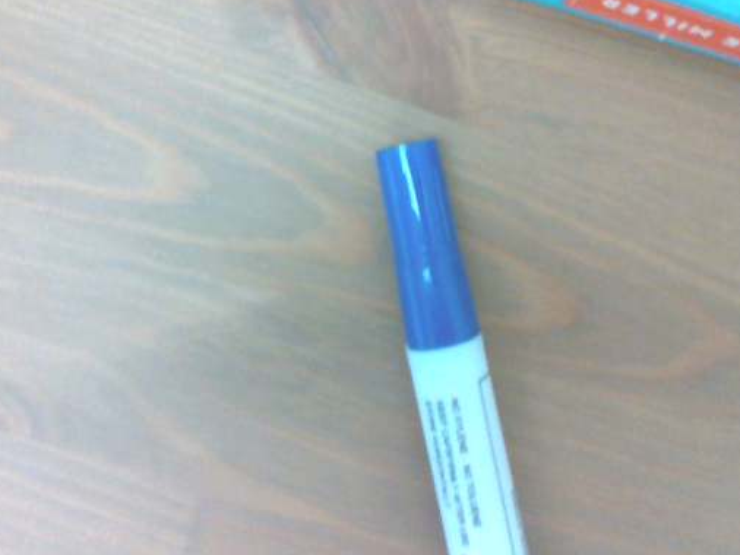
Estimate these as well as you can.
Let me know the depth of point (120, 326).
The camera is 18.6 centimetres from point (120, 326).

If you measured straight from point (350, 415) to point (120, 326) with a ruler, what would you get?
~5.2 centimetres

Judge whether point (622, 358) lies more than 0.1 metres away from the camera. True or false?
true

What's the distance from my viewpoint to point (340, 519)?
Estimated at 19.6 centimetres.

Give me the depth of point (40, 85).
Roughly 17.7 centimetres from the viewpoint.

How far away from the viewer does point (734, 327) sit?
19.4 centimetres.

